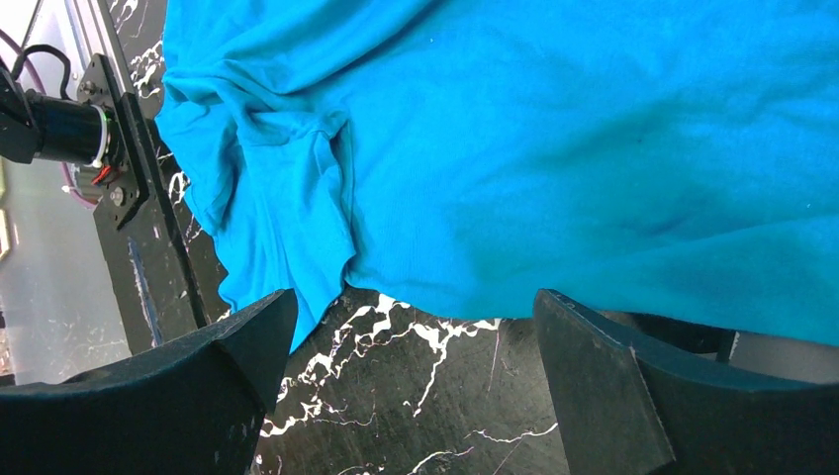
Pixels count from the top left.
the garment near (x=455, y=153) depth along approach from the fingertips: 3.7 inches
